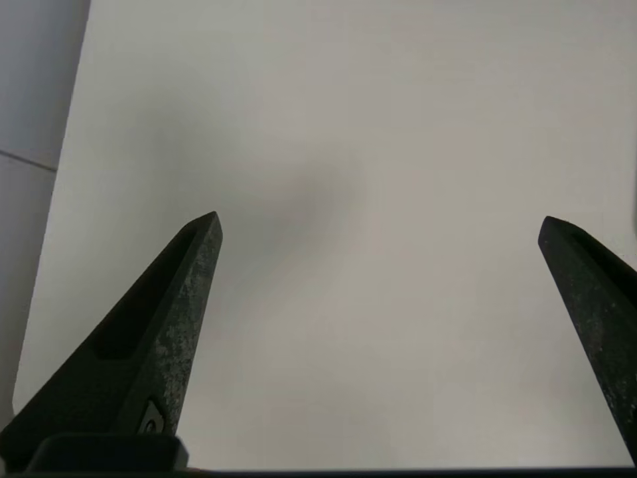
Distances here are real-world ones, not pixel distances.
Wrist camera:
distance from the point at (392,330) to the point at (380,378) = 3.2 cm
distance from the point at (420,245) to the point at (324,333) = 8.9 cm
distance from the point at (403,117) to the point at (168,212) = 18.4 cm
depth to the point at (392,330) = 28.5 cm
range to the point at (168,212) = 32.1 cm
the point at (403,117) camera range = 30.2 cm
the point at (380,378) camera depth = 28.3 cm
